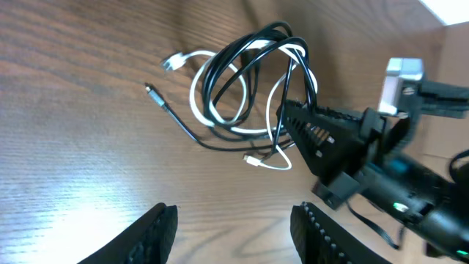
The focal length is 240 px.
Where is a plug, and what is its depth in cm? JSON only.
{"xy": [174, 61], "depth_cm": 28.5}
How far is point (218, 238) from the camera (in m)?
0.358
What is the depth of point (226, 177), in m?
0.351
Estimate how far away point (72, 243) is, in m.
0.252
